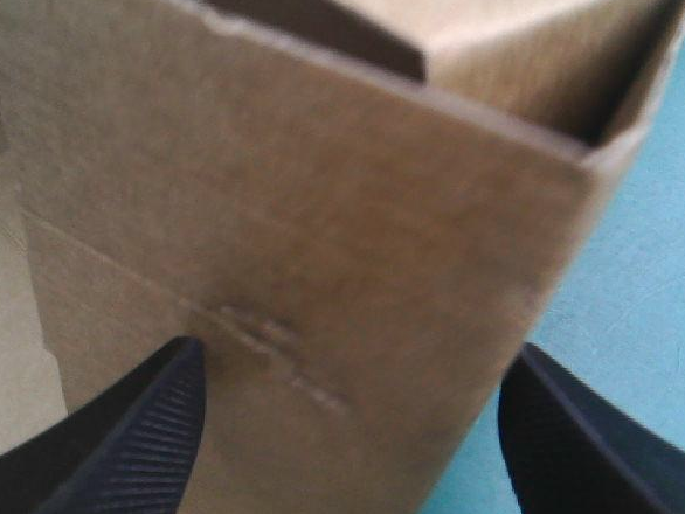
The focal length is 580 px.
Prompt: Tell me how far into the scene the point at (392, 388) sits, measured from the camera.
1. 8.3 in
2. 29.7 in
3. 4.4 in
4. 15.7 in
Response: 3

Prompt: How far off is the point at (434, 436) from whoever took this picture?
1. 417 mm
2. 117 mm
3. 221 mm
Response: 2

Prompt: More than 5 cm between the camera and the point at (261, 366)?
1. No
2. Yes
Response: 2

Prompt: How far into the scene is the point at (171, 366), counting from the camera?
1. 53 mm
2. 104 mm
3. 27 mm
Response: 2

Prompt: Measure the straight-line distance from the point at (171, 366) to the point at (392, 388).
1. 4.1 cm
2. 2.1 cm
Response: 1

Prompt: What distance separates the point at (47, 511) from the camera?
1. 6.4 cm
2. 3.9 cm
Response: 1

